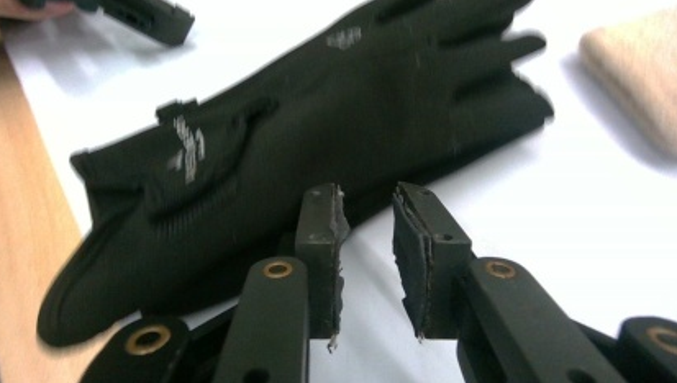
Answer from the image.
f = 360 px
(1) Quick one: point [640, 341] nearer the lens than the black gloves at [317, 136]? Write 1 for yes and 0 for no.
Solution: 1
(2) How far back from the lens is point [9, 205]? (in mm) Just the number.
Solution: 163
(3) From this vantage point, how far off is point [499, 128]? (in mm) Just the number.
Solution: 142
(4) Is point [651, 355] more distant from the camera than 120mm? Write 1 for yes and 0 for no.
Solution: 0
